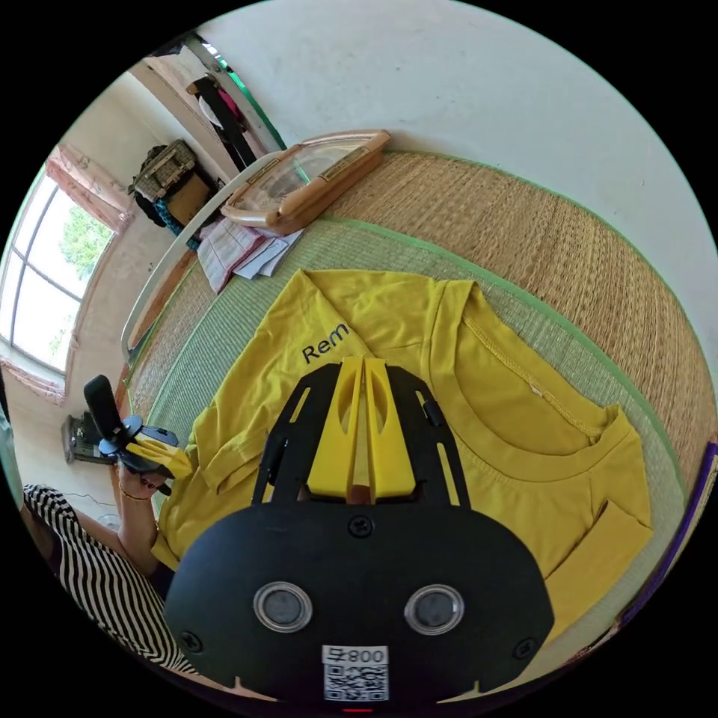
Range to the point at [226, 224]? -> 53.1 cm
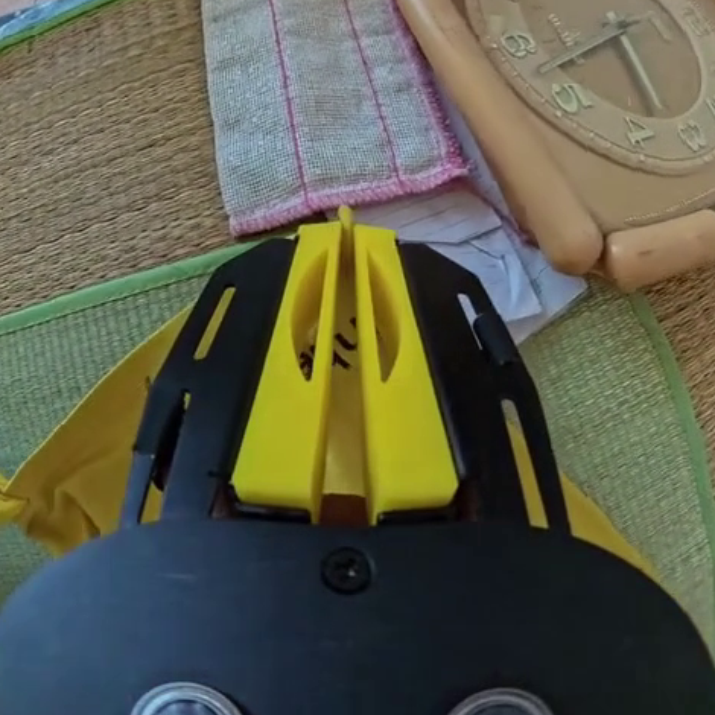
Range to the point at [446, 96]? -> 30.0 cm
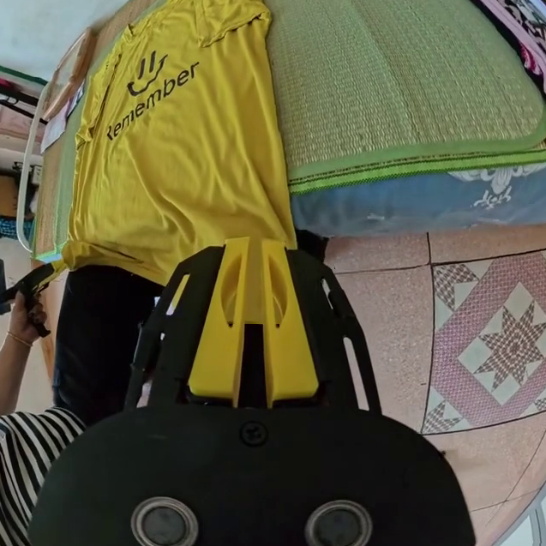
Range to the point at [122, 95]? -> 51.4 cm
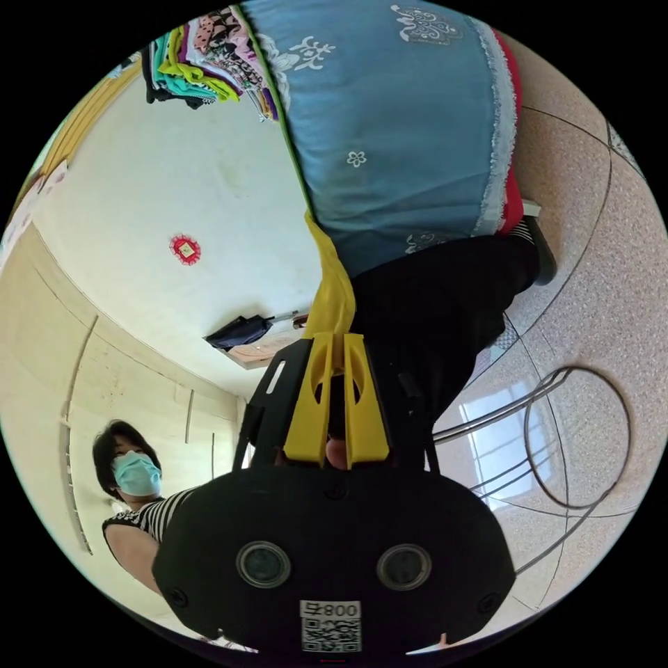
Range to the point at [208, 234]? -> 138.3 cm
